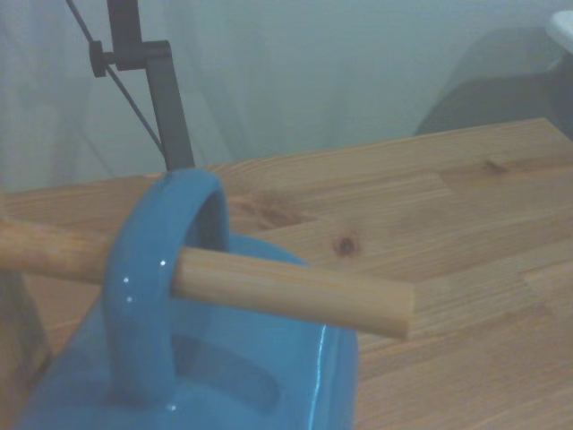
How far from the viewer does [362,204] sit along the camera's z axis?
47.3cm

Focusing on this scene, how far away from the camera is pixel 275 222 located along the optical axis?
44.3 centimetres

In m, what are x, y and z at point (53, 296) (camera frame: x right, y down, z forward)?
(-0.153, 0.052, 0.367)

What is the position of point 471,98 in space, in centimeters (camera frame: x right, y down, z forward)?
(32.9, -21.2, 97.8)

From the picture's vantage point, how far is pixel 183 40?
2.341ft

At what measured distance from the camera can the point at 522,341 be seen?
390 mm

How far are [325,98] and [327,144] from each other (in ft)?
0.321

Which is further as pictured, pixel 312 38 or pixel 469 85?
pixel 469 85

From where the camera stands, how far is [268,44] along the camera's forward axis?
2.487 feet

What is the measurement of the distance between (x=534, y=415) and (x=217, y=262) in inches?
12.82

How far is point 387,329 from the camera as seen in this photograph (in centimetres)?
9.3

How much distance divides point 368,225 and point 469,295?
3.75 inches

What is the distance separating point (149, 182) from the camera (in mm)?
457

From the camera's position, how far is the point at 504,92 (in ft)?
3.278

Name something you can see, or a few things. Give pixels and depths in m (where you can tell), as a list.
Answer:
- handle (148, 296)
- peg (287, 291): 0.095 m

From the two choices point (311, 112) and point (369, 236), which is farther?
point (311, 112)

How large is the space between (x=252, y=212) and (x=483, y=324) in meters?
0.194

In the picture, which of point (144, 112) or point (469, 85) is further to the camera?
point (469, 85)
